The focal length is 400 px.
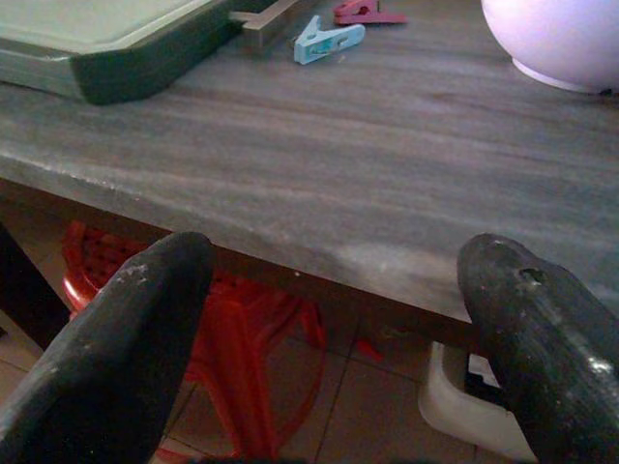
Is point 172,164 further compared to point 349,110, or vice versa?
point 349,110

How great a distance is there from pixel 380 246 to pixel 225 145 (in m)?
0.080

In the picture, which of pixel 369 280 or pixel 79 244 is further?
pixel 79 244

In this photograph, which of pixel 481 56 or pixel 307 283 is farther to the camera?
pixel 481 56

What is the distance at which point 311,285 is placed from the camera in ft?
0.474

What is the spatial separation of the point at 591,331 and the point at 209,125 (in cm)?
15.7

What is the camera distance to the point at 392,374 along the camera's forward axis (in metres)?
0.826

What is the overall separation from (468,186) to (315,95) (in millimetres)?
89

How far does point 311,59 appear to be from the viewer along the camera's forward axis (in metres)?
0.221

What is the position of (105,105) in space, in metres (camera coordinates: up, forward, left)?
(0.059, 0.184, 0.095)

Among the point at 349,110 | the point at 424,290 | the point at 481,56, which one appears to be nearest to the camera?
the point at 424,290

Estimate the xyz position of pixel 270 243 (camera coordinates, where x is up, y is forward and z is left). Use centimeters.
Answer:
(-0.4, 13.4, 1.3)

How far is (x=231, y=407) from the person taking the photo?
0.498 meters

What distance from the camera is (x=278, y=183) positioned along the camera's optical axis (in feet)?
0.487

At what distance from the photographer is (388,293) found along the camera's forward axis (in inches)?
5.14

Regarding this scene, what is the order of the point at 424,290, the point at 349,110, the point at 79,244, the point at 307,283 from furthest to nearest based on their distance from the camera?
1. the point at 79,244
2. the point at 349,110
3. the point at 307,283
4. the point at 424,290

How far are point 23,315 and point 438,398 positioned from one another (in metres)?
0.648

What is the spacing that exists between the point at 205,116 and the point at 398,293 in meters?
0.117

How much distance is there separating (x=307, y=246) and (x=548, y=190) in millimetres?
95

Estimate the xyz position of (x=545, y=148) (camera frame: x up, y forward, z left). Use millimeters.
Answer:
(35, 166, -101)

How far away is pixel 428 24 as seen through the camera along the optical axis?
0.266 m

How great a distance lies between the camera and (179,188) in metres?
0.146

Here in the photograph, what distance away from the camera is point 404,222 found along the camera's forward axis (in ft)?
0.442
